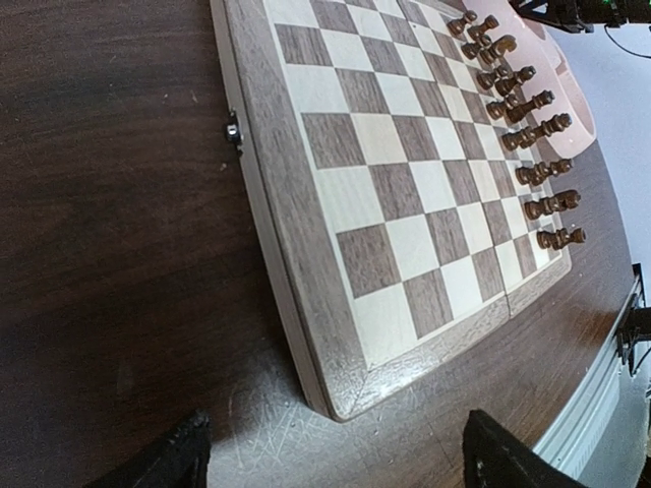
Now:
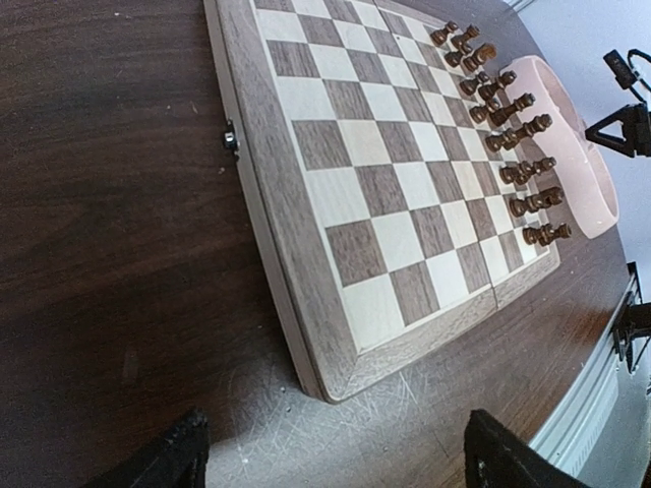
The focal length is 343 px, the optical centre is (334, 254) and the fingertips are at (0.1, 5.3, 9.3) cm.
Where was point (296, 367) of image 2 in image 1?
[302, 382]
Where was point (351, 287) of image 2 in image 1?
[363, 298]
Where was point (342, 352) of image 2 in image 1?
[351, 368]
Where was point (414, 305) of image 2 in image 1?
[427, 316]
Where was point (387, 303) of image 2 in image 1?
[399, 315]
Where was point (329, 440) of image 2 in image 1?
[333, 455]
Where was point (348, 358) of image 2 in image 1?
[357, 375]
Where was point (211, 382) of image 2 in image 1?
[210, 398]
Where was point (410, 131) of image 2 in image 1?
[427, 127]
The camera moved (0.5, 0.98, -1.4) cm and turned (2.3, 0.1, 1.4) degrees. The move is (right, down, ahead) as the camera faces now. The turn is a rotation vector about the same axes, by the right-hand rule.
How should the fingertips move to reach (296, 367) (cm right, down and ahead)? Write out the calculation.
Same point in image 1: (302, 382)
Lens distortion: small
With the camera's turn undone = (302, 382) rotated by (-2.3, -0.1, -1.4) degrees = (304, 399)
Disparity in y = 399 - 367 = 32 px
Pixels from centre = 399 - 254 = 145 px
Depth = (focal length * move down - pixels from centre * move ahead) / disparity = (343 * 0.98 - 145 * (-1.4)) / 32 = (336.14 - (-203)) / 32 = 539.14 / 32 = 16.8 cm
Right of the camera ~ -2.0 cm
Down from the camera ~ 5.8 cm
Offset = (right, down, depth) - fingertips = (-2.0, 5.8, 16.8) - (0.1, 5.3, 9.3) = (-2.1, 0.5, 7.5) cm
Between the fingers? no
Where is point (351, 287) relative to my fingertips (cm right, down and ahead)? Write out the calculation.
Same point in image 1: (363, 298)
Lens distortion: small
With the camera's turn undone = (363, 298) rotated by (-2.3, -0.1, -1.4) degrees = (364, 311)
Disparity in y = 311 - 287 = 24 px
Pixels from centre = 311 - 254 = 57 px
Depth = (focal length * move down - pixels from centre * move ahead) / disparity = (343 * 0.98 - 57 * (-1.4)) / 24 = (336.14 - (-79.8)) / 24 = 415.94 / 24 = 17.3 cm
Right of the camera = (x - centre x) * depth / focal length = (351 - 334) * 17.3 / 343 = 0.9 cm
Down from the camera = (y - centre y) * depth / focal length = (287 - 254) * 17.3 / 343 = 1.7 cm
Offset = (right, down, depth) - fingertips = (0.9, 1.7, 17.3) - (0.1, 5.3, 9.3) = (0.8, -3.6, 8.0) cm
Between the fingers? no
